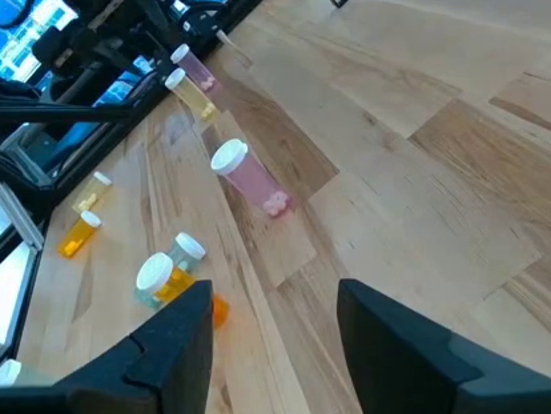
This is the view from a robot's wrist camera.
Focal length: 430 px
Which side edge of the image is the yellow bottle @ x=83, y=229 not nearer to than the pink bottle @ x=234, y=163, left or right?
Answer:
right
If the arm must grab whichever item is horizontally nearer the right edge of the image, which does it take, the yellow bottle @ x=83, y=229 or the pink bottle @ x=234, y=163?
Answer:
the pink bottle
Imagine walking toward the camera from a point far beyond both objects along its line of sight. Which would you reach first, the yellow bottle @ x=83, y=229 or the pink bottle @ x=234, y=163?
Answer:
the yellow bottle
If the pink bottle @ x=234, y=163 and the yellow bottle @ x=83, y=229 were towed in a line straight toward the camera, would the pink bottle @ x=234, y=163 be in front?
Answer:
yes
